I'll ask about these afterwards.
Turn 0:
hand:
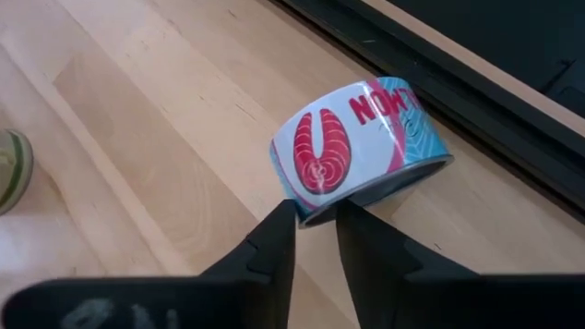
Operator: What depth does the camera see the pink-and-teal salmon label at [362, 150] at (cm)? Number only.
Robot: 8.7
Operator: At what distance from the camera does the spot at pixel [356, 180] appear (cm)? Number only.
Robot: 8.6
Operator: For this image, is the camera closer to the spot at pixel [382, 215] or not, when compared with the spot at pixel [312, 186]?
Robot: Nope
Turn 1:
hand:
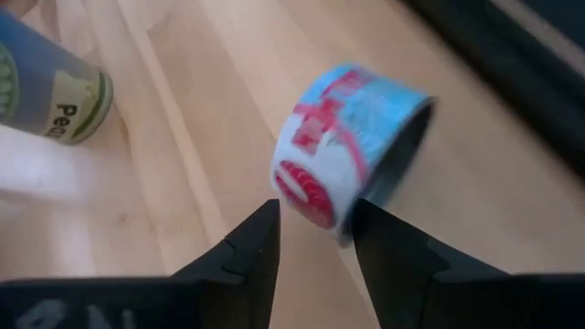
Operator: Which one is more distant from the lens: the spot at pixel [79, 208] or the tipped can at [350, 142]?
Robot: spot at pixel [79, 208]
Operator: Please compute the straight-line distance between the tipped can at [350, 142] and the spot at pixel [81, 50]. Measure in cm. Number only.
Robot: 28.0
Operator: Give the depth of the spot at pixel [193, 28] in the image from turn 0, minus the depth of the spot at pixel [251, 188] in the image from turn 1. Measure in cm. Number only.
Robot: 3.5
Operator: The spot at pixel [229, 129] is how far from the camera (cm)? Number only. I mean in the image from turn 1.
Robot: 18.6
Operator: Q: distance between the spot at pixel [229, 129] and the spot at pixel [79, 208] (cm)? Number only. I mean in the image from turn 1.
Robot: 12.7
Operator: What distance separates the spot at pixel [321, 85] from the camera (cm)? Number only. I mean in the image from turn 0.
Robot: 16.9
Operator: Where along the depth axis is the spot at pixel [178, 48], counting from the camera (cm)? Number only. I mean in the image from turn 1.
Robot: 22.1
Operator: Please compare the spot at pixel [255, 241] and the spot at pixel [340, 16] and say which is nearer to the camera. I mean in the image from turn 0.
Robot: spot at pixel [255, 241]
